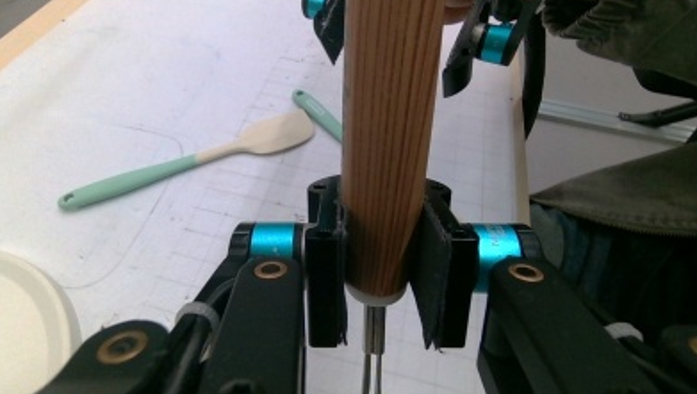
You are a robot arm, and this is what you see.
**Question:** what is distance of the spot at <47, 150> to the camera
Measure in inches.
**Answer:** I'd say 12.5 inches.

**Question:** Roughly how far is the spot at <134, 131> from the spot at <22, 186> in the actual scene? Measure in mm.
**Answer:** Approximately 93 millimeters.

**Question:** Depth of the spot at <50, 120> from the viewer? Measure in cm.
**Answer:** Somewhere near 33.6 centimeters.

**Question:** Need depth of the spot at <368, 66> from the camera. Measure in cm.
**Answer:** The spot at <368, 66> sits about 7.7 centimeters away.

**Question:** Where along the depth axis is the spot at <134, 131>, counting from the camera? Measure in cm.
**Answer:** Around 33.3 centimeters.

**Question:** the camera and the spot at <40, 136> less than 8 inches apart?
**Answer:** No.

